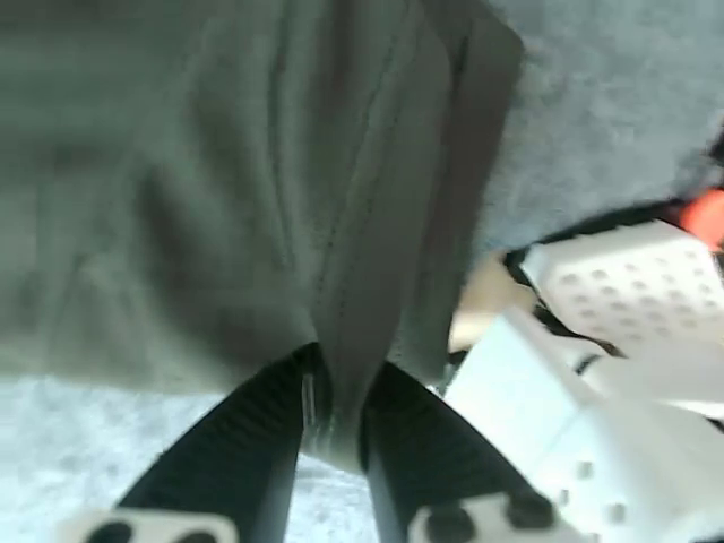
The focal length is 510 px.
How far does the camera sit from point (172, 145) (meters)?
roughly 0.131 meters

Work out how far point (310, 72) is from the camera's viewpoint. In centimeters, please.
roughly 12.7 centimeters

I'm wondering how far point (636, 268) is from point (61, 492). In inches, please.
roughly 8.6 inches

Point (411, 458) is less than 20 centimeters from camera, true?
yes

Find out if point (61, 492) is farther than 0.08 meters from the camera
yes

